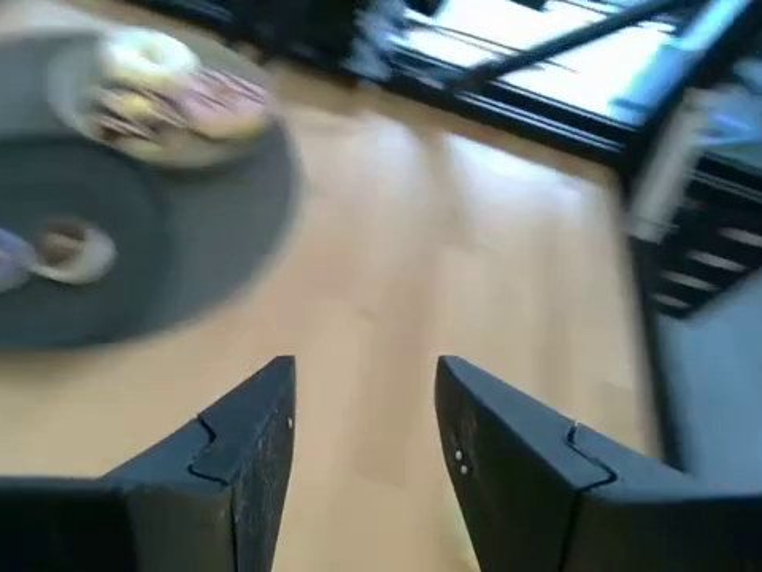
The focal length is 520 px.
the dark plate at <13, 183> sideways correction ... left: 241 mm
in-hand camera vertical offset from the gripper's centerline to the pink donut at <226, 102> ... up: 57 mm
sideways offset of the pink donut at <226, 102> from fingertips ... left: 86 mm
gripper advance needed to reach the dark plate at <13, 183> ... 308 mm
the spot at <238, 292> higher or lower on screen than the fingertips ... higher
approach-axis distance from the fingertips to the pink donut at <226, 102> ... 413 mm
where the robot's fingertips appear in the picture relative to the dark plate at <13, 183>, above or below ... below
